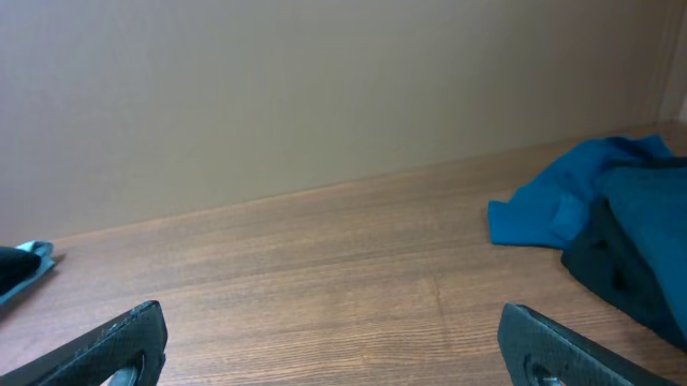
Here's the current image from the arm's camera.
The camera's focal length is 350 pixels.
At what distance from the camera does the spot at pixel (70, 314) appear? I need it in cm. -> Depth: 45 cm.
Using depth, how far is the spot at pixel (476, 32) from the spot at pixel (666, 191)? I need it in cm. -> About 32 cm.
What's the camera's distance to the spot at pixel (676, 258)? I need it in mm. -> Roughly 266 mm from the viewpoint.
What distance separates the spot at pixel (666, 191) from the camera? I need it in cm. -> About 35 cm.
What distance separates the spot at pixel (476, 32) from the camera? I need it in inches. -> 20 in, roughly.
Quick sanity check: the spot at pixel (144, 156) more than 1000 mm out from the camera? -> no
